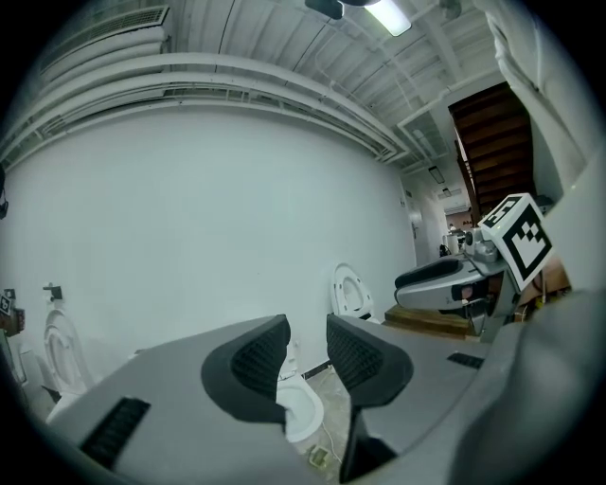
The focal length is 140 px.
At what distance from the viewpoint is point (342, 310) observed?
3.477ft

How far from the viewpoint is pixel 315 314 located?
3.835ft

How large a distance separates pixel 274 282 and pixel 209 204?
731 millimetres

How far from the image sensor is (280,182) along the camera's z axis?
3.839 ft

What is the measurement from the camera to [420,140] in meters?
1.640

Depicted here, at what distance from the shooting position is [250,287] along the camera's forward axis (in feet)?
3.082

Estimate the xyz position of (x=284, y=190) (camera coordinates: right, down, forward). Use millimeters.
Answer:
(-184, -451, 1177)

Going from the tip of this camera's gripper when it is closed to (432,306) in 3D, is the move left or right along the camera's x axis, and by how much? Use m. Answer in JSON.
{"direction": "right", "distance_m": 0.128}

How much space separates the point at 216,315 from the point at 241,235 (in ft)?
1.892

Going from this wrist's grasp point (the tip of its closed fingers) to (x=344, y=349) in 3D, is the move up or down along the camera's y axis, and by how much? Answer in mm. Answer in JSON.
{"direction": "down", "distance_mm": 22}

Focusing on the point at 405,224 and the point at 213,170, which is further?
the point at 405,224

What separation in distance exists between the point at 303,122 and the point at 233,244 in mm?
1618

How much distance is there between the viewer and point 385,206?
79.99 inches

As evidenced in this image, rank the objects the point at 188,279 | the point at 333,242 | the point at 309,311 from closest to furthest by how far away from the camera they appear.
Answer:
the point at 188,279
the point at 309,311
the point at 333,242

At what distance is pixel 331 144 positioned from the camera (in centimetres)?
160.3

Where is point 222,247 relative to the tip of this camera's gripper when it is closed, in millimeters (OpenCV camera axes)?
(-566, -24, 774)

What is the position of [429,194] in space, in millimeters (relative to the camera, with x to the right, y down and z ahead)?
(3956, -1566, 3622)

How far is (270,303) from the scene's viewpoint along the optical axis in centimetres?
99.0

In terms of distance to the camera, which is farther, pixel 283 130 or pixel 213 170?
pixel 283 130

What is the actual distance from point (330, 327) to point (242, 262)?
95.5cm

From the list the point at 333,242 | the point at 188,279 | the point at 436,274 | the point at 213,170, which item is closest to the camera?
the point at 436,274

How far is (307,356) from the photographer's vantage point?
1.064 meters

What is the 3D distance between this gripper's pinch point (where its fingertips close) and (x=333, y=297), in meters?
1.124

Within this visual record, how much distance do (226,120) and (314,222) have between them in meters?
1.272

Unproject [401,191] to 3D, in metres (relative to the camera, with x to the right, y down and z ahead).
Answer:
(1.904, -1.036, 2.475)

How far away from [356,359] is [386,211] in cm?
236.2

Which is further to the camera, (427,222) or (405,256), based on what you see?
(427,222)
